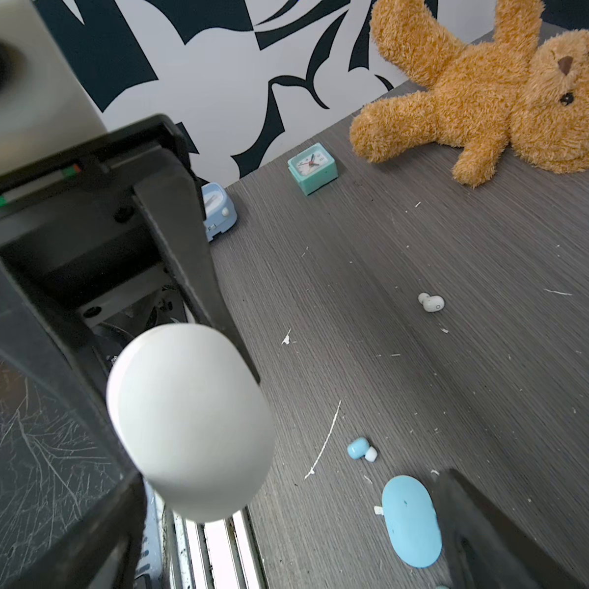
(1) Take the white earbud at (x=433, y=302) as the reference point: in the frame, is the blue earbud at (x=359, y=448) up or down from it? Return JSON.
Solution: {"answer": "down"}
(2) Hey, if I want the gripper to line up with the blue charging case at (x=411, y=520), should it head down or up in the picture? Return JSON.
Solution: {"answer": "down"}
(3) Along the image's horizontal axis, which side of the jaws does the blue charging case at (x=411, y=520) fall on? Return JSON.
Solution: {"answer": "right"}
